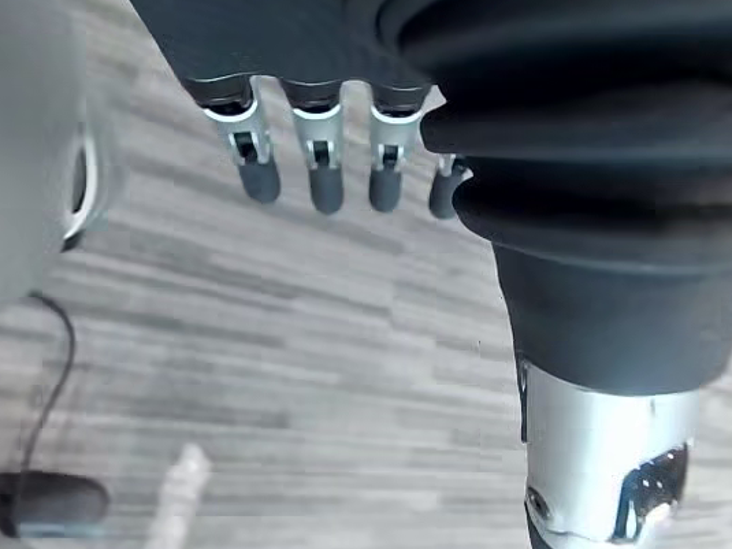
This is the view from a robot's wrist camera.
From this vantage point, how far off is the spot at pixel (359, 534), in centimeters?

62.1 cm

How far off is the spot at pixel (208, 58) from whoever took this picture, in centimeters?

9.7 cm

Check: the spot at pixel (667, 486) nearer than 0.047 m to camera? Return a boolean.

false

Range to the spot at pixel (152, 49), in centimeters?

53.2 cm

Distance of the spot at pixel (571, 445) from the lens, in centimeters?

8.2 cm

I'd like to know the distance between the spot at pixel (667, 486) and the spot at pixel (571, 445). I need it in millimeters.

57 mm

